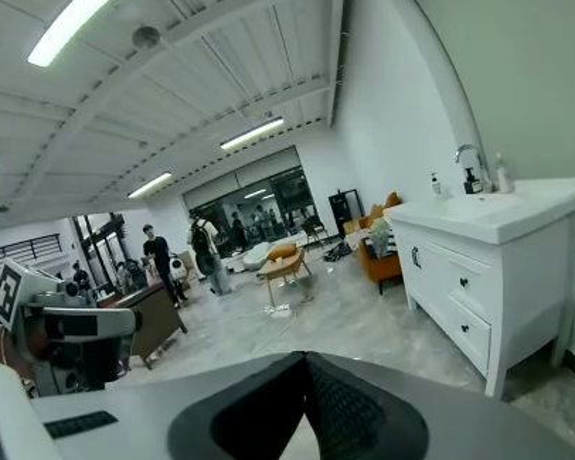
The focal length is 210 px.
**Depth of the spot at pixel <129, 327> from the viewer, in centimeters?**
Somewhere near 17.5 cm.

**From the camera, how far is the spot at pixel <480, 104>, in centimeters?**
The depth is 86.8 cm.

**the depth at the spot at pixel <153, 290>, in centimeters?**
It's 231.9 cm away.

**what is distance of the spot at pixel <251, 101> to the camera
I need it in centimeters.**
Its depth is about 332.5 cm.

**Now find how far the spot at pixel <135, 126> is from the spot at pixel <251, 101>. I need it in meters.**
Best guess: 1.829 m.

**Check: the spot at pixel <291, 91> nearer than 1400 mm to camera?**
No.

